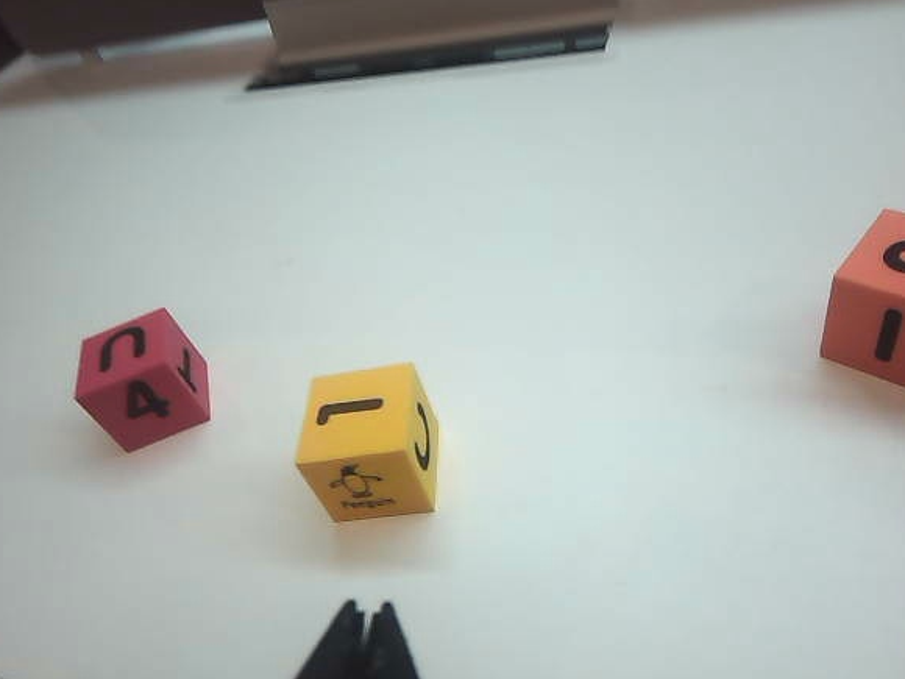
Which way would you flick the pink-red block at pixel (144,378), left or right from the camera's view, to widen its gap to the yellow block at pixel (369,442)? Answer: left
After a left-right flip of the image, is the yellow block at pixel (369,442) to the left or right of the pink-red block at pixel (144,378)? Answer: left
